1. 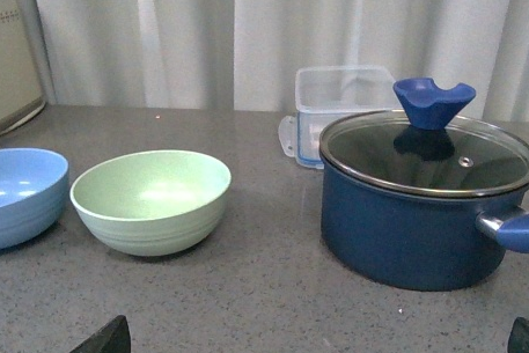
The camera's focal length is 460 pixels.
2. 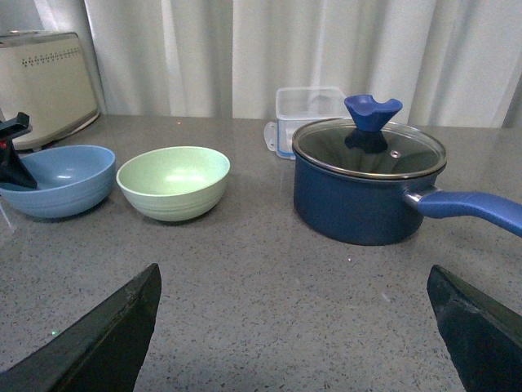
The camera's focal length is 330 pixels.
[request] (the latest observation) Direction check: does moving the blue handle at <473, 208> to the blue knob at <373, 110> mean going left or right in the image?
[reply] left
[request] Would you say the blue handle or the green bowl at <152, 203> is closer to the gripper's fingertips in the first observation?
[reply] blue handle
